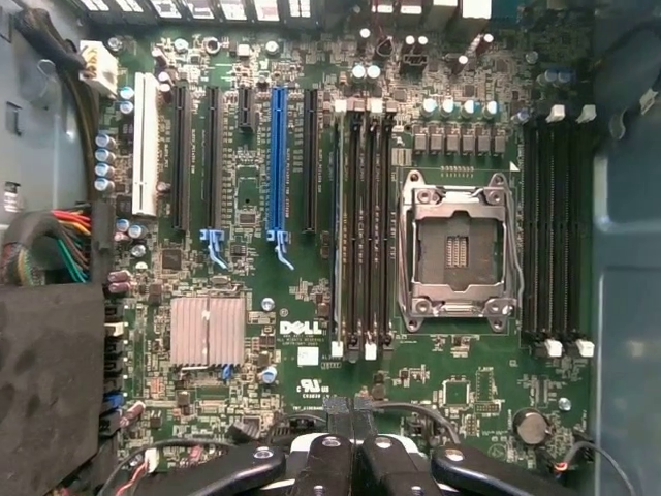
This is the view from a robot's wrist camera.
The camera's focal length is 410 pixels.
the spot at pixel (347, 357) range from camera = 26 cm
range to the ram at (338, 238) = 25 cm
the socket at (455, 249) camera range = 26 cm
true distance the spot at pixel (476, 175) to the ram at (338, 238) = 10 cm
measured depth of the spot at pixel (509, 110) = 27 cm
